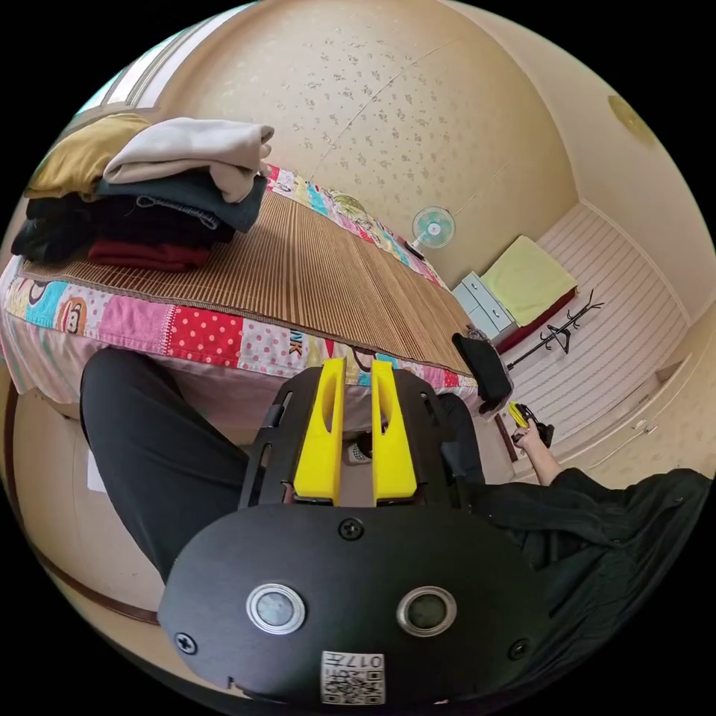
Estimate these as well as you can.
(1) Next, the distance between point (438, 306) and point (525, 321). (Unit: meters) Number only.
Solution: 1.668
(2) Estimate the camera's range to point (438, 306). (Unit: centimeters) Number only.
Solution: 117.5
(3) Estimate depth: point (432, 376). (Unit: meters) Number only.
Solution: 0.680
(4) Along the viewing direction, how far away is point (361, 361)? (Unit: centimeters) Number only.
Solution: 49.7
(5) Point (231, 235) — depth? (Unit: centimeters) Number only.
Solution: 30.1
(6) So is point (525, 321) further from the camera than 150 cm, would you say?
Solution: yes
